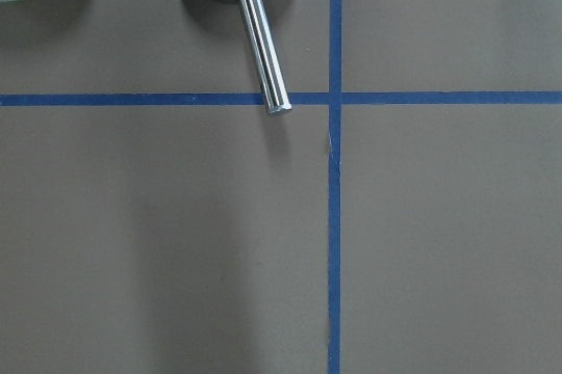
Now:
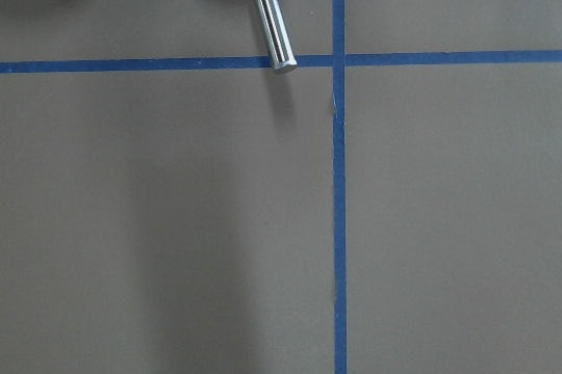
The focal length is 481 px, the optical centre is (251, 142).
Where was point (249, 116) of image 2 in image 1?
[243, 154]
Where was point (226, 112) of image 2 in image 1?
[220, 149]
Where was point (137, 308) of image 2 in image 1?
[128, 346]
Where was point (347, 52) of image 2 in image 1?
[343, 90]
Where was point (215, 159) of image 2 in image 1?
[209, 197]
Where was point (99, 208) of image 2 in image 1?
[90, 245]
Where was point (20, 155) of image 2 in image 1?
[10, 189]
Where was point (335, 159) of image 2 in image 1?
[330, 199]
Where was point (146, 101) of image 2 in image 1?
[138, 137]
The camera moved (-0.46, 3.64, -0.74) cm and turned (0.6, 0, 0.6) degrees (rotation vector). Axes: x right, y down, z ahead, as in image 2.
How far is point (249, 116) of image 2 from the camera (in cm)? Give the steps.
Match in image 1: (243, 154)
Lens distortion: small
With the camera's turn undone = (243, 154) rotated by (-0.6, 0, -0.6) degrees = (243, 159)
Disparity in y = 159 - 116 = 43 px
Pixels from centre = 159 - 142 = 17 px
Depth = (focal length * move down - pixels from centre * move ahead) / disparity = (481 * 3.64 - 17 * (-0.74)) / 43 = (1750.84 - (-12.58)) / 43 = 1763.42 / 43 = 41.0 cm
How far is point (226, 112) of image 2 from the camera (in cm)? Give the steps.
Match in image 1: (220, 149)
Lens distortion: small
With the camera's turn undone = (220, 149) rotated by (-0.6, 0, -0.6) degrees = (220, 154)
Disparity in y = 154 - 112 = 42 px
Pixels from centre = 154 - 142 = 12 px
Depth = (focal length * move down - pixels from centre * move ahead) / disparity = (481 * 3.64 - 12 * (-0.74)) / 42 = (1750.84 - (-8.88)) / 42 = 1759.72 / 42 = 41.9 cm
